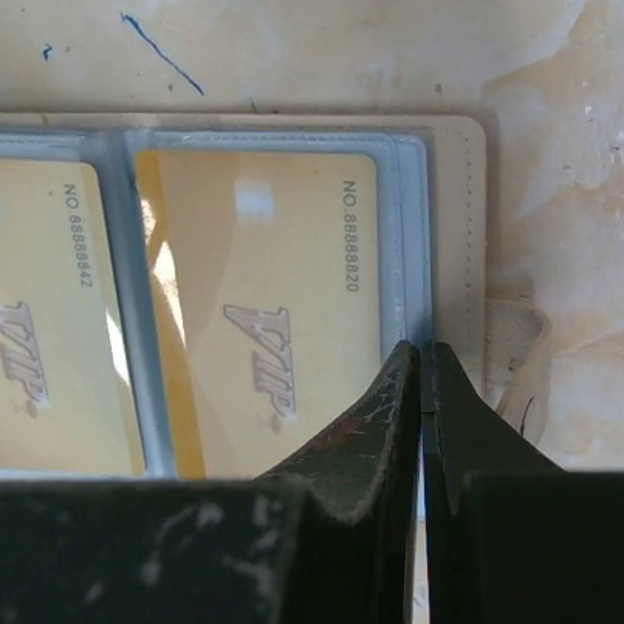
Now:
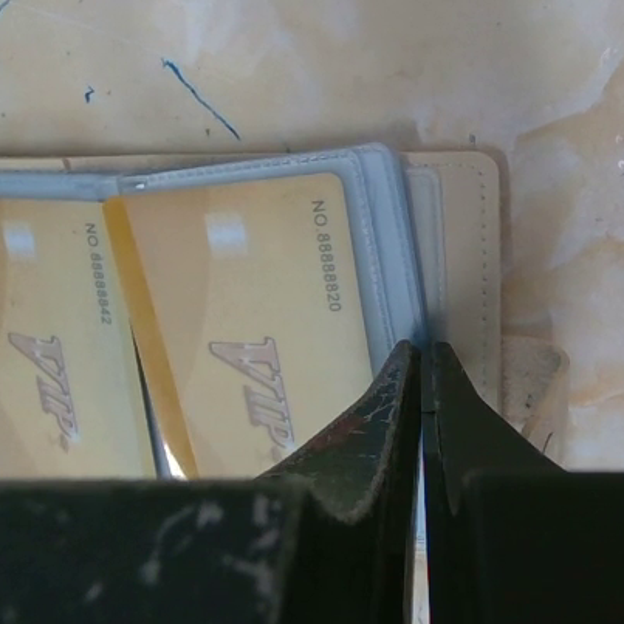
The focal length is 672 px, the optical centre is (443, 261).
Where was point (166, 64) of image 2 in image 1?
[125, 18]
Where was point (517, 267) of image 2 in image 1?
[487, 217]
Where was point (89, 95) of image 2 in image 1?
[47, 52]
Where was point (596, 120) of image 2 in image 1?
[562, 65]
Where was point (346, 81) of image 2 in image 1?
[309, 31]
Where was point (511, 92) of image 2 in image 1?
[476, 38]
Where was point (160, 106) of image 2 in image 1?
[121, 61]
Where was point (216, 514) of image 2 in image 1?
on the gripper
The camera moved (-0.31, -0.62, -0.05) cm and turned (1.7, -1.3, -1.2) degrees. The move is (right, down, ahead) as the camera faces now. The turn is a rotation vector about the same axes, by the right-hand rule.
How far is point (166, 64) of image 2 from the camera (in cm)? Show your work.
In image 1: (125, 18)
Lens distortion: small
With the camera's turn undone = (125, 18) rotated by (-1.7, 1.3, 1.2) degrees = (151, 36)
Shift in y = 36 − 64 = -28 px
Pixels from centre = 36 − 261 = -225 px
Depth = (focal length × move down − pixels from centre × move ahead) / shift = (672 × (-0.62) − (-225) × (-0.05)) / (-28) = (-416.64 − 11.25) / (-28) = -427.89 / (-28) = 15.3 cm
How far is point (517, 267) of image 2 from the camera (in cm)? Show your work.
In image 1: (487, 217)
Lens distortion: small
With the camera's turn undone = (487, 217) rotated by (-1.7, 1.3, 1.2) degrees = (503, 238)
Shift in y = 238 − 267 = -29 px
Pixels from centre = 238 − 261 = -23 px
Depth = (focal length × move down − pixels from centre × move ahead) / shift = (672 × (-0.62) − (-23) × (-0.05)) / (-29) = (-416.64 − 1.15) / (-29) = -417.79 / (-29) = 14.4 cm
